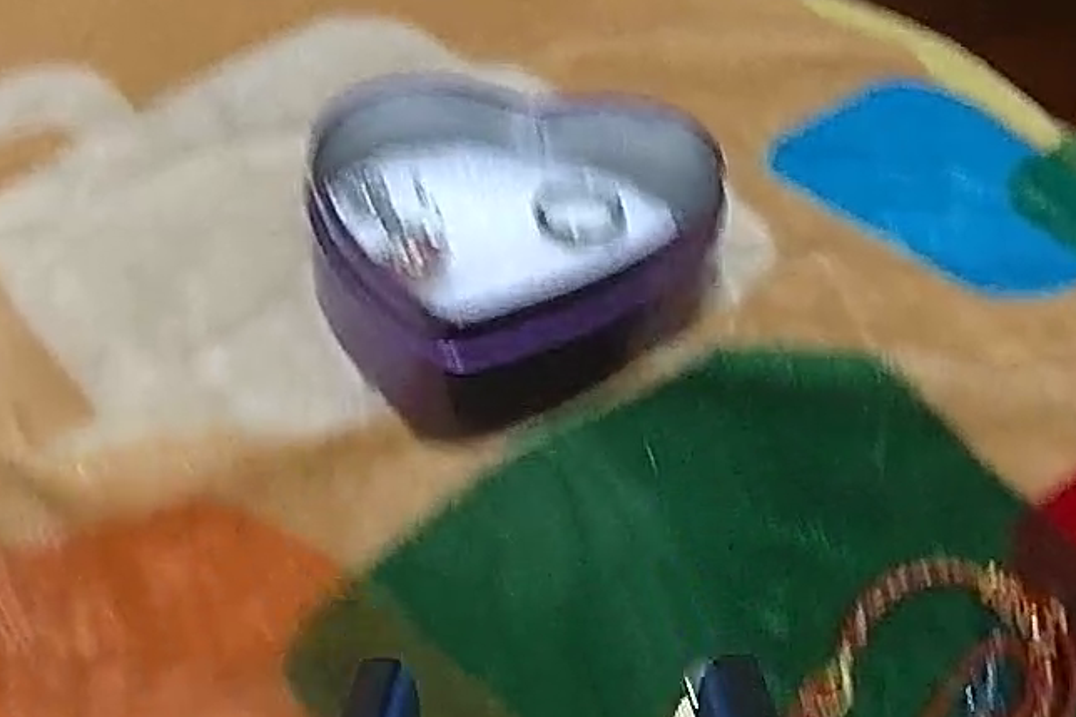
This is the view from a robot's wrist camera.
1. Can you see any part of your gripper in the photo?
Yes, two dark fingertips.
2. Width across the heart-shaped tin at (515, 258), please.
About 8.8 cm
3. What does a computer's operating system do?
It manages the computer's hardware and lets other programs run on it.
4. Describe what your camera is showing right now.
A purple heart-shaped container with a shiny silvery top sits on a tan surface patterned with patches of green, blue, orange and off-white. A multicolored beaded-looking strand curls in the lower right corner, and two dark gripper tips show at the bottom edge. The picture is somewhat blurred.
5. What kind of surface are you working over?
A tan surface with colorful patches.
